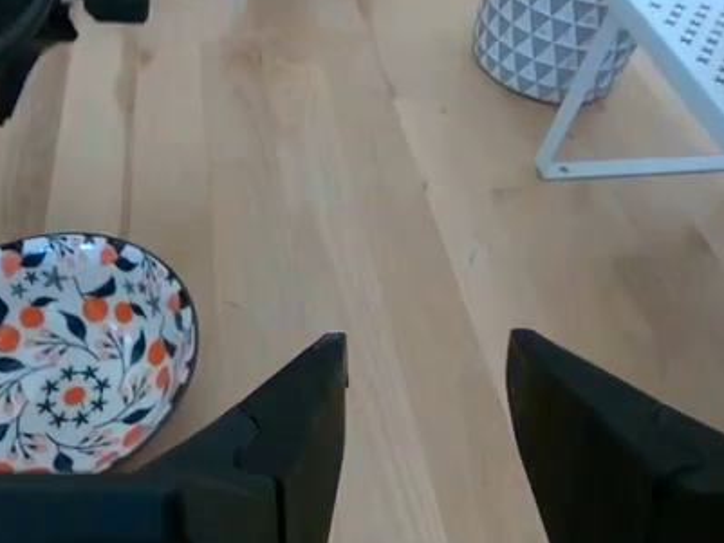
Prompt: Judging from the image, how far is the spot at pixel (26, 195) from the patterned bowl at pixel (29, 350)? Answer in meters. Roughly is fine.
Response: 0.12 meters

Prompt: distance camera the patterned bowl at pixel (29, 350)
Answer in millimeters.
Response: 277 millimeters

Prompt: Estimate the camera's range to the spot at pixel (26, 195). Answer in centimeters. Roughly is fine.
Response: 35 centimeters

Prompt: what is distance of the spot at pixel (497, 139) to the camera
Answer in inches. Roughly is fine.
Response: 17 inches

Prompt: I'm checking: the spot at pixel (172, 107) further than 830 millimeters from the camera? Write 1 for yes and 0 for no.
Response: 0

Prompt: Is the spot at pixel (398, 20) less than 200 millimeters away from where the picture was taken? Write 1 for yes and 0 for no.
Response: 0

